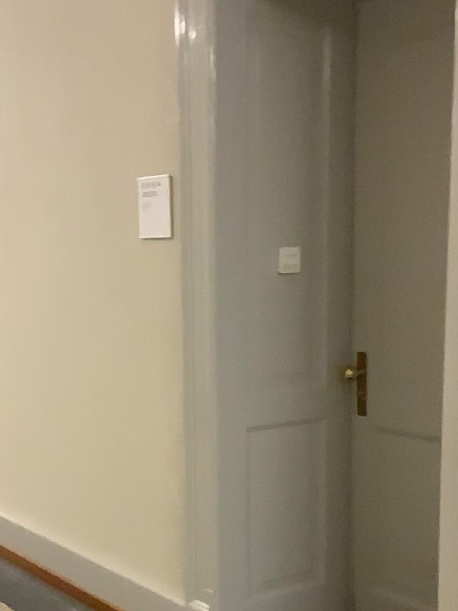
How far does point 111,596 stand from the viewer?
409cm

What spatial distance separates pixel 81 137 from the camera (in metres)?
4.20

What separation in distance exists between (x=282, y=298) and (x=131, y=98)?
961 millimetres

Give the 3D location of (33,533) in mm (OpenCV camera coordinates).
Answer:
(-904, 1049, 4719)

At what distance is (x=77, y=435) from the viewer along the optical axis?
4.35 meters

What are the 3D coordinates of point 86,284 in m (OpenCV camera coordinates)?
(-0.57, -0.08, 4.22)

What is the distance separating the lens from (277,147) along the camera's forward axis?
3593 millimetres

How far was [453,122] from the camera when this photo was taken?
2.59 meters

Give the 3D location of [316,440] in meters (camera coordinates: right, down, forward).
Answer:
(0.32, 0.49, 3.75)

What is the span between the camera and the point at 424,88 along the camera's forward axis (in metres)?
3.58

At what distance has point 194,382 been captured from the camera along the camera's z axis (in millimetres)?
3604

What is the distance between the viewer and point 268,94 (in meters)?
3.56

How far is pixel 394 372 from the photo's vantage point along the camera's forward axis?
370 cm

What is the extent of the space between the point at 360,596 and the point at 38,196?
7.15 ft
